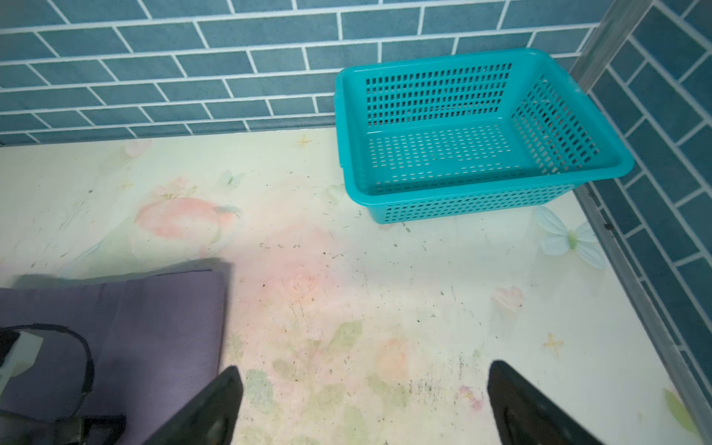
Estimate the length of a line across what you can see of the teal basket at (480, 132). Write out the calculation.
True size ≈ 35.7 cm
Edges: (338, 149), (603, 116)
Apparent size = sqrt((603 - 338)^2 + (149 - 116)^2) = 267 px
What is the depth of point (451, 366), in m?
0.301
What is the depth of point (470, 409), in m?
0.281
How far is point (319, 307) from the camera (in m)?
0.339
